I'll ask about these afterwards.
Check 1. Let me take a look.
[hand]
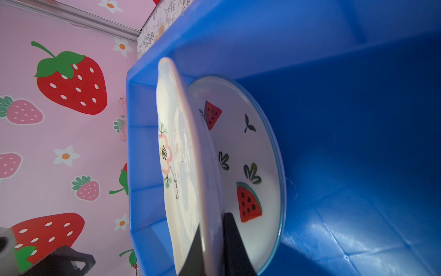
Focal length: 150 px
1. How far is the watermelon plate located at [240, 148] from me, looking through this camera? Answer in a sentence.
In this image, the depth of the watermelon plate located at [240, 148] is roughly 14.4 centimeters.
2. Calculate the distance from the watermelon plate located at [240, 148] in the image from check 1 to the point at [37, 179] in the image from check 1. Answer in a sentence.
The direct distance between the watermelon plate located at [240, 148] in the image from check 1 and the point at [37, 179] in the image from check 1 works out to 65.9 centimeters.
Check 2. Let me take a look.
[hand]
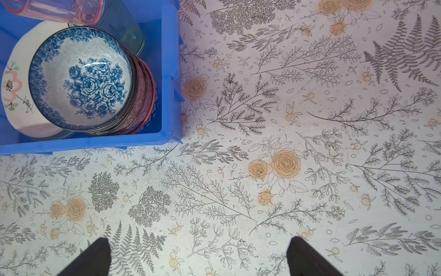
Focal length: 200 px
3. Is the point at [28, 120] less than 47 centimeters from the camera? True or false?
true
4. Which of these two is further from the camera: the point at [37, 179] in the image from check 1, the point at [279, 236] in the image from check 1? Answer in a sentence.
Of the pair the point at [37, 179] in the image from check 1 and the point at [279, 236] in the image from check 1, the one farther out is the point at [37, 179] in the image from check 1.
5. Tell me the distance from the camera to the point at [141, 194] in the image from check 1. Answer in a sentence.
The point at [141, 194] in the image from check 1 is at a depth of 25.2 centimeters.
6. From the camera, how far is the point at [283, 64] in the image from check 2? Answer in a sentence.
From where the picture was taken, the point at [283, 64] in the image from check 2 is about 32.3 centimeters away.
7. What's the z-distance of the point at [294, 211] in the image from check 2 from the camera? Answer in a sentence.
The point at [294, 211] in the image from check 2 sits 29.2 centimeters from the camera.
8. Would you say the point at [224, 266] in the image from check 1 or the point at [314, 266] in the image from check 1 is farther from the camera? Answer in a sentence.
Between the point at [224, 266] in the image from check 1 and the point at [314, 266] in the image from check 1, the object deeper in the scene is the point at [314, 266] in the image from check 1.
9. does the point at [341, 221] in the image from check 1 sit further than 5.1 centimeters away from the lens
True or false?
true
